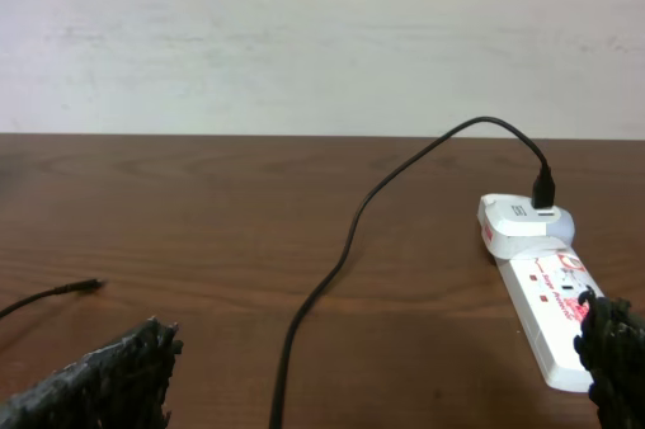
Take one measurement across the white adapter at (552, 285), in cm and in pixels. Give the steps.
True size ≈ 6.3 cm
Edge pixels: (514, 303), (587, 270)
Size in pixels = √((587 − 514)² + (303 − 270)²) = 80 px
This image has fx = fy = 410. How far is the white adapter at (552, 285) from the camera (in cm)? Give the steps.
Distance from the camera = focal length × true size / size in pixels = 410 × 6.3 / 80 = 32.3 cm
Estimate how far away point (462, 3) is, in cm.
52.0
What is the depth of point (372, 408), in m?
0.254
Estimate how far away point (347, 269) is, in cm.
36.4
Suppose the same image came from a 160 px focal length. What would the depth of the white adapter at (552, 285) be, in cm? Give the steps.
Distance from the camera = focal length × true size / size in pixels = 160 × 6.3 / 80 = 12.6 cm
